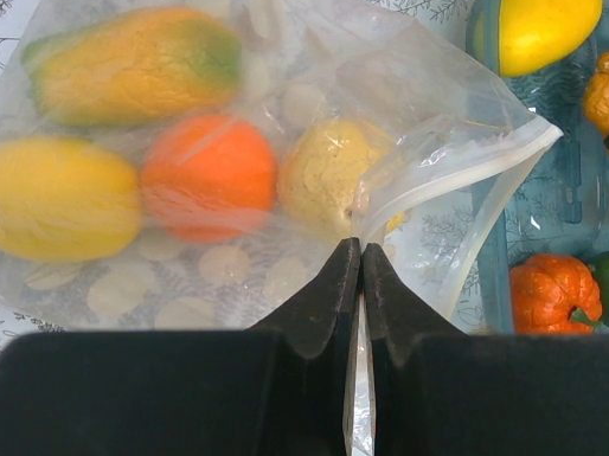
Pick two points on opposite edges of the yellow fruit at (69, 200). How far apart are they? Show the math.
Actual size: about 6.8 cm
Edge pixels: (69, 139), (69, 261)
Size in the image = 261 - 139 = 122 px
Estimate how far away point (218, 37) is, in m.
0.278
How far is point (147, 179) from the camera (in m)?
0.253
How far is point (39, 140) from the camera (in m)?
0.238
